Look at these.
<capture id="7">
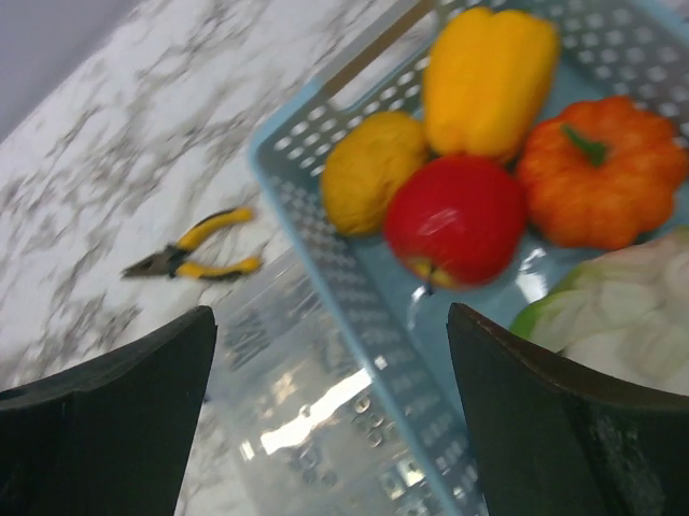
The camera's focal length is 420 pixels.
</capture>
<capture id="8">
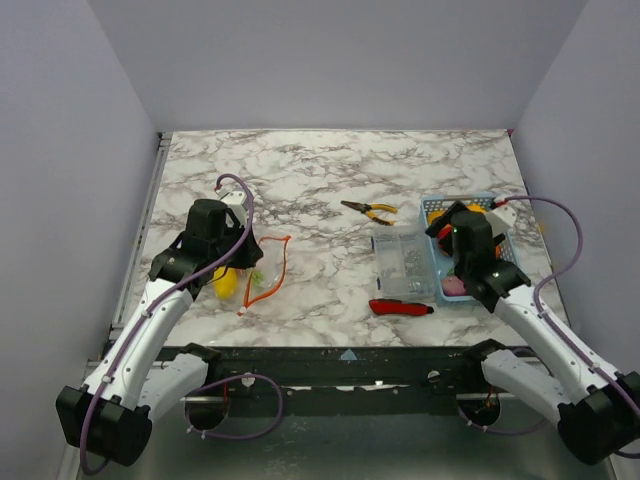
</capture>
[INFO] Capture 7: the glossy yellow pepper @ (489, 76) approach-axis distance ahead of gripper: 14.2 cm.
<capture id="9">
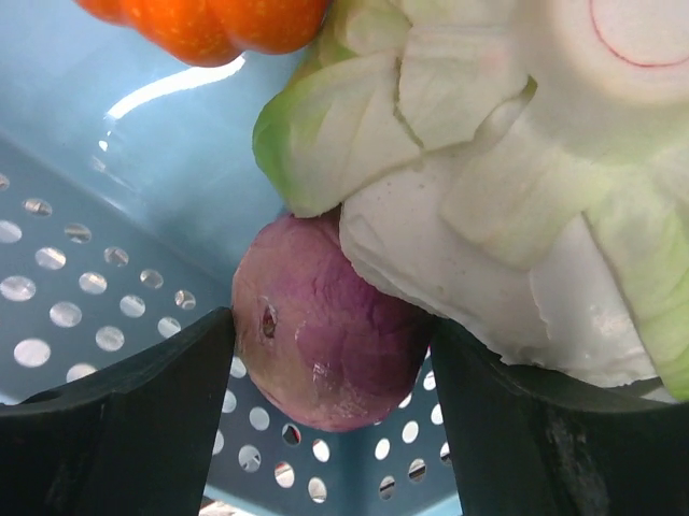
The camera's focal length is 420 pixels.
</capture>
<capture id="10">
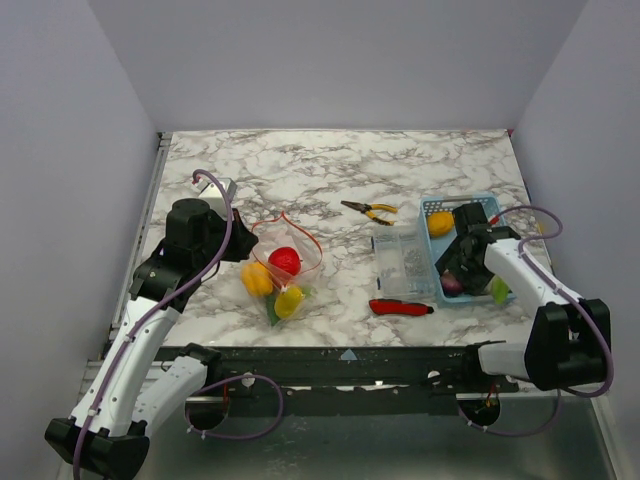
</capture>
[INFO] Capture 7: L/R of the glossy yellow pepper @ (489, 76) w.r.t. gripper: Right.
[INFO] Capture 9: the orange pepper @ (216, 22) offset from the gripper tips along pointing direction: 1.7 cm.
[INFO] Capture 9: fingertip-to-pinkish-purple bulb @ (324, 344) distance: 2.8 cm.
